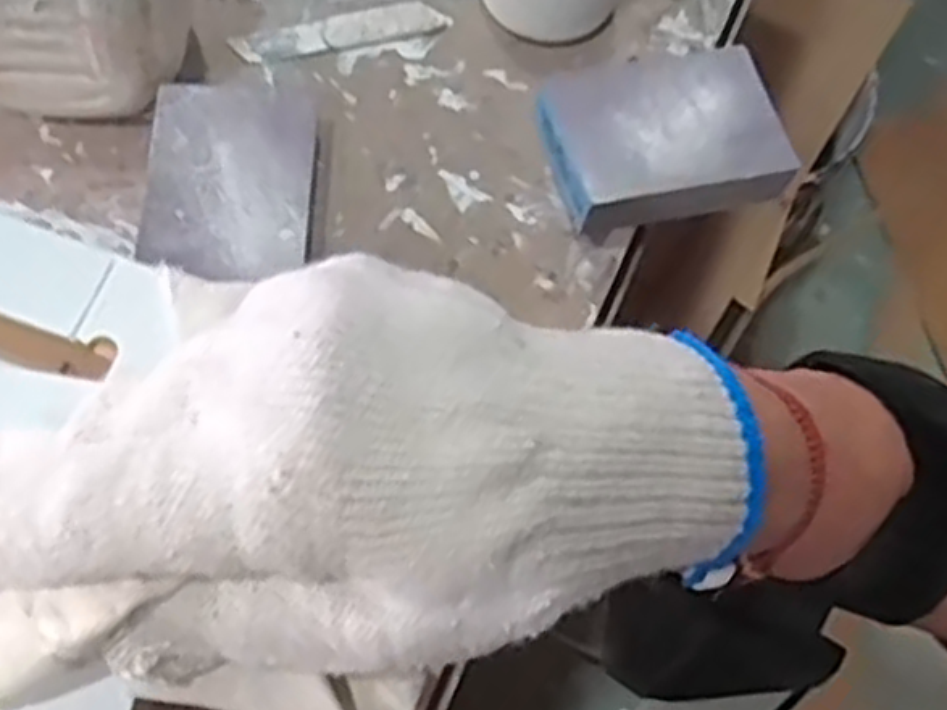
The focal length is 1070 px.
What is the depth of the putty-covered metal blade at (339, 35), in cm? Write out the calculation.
Opposite edges: (234, 51), (444, 14)
Physical size ≈ 10.2 cm
Size in the image = √((444 − 234)² + (51 − 14)²) = 213 px
Depth = focal length × physical size ÷ size in the image = 1070 × 10.2 ÷ 213 = 51.2 cm
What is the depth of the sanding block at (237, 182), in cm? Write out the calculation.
Opposite edges: (225, 83), (225, 280)
Physical size ≈ 8.6 cm
Size in the image = 280 − 83 = 197 px
Depth = focal length × physical size ÷ size in the image = 1070 × 8.6 ÷ 197 = 46.7 cm
